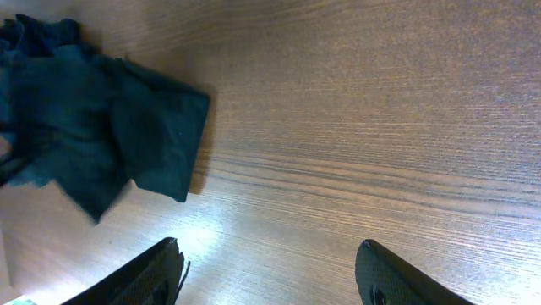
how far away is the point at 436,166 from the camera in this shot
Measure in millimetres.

222 mm.

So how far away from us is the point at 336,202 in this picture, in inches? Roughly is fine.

11 in.

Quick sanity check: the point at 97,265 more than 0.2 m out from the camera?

Yes.

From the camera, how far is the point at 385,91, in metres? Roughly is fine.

0.23 m.

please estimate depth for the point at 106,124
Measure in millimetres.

340 mm.

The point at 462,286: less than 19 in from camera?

Yes.

